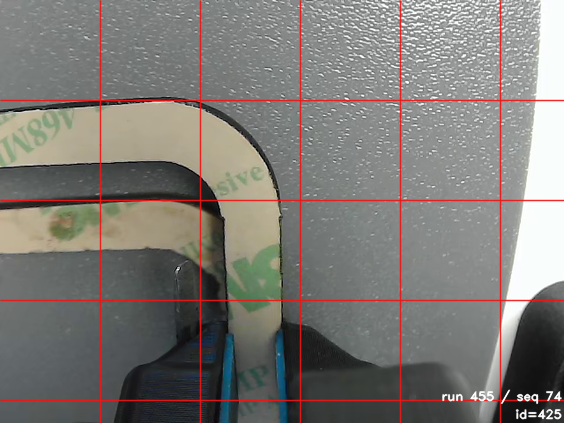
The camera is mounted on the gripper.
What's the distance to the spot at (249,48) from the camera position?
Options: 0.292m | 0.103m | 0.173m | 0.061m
0.103m
